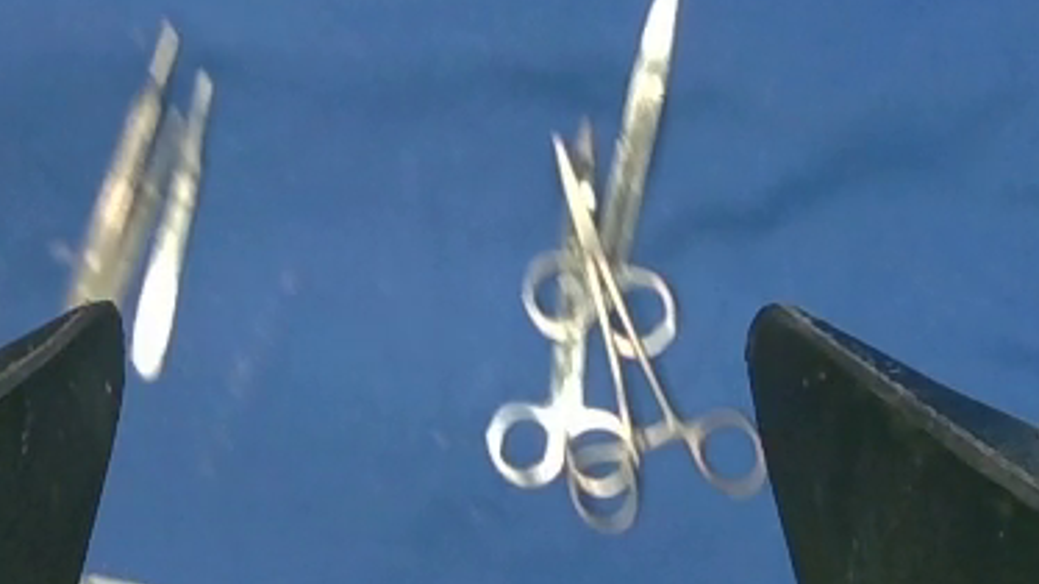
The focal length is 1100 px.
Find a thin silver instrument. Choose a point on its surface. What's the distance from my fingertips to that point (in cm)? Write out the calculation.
Where the fingertips would meet: at (434, 332), depth: about 14.9 cm
Thin silver instrument: at (154, 323), depth: about 45.1 cm
Forward = object depth - fingertip depth = 45.1 - 14.9 = 30.2 cm
Right of the fingertips: about -11.9 cm
Down from the fingertips: about 3.3 cm
Total distance = sqrt(forward^2 + right^2 + down^2) = sqrt(30.2^2 + (-11.9)^2 + 3.3^2) = 32.6 cm
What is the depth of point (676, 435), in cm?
39.6
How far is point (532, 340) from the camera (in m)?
0.41
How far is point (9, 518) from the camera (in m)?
0.11
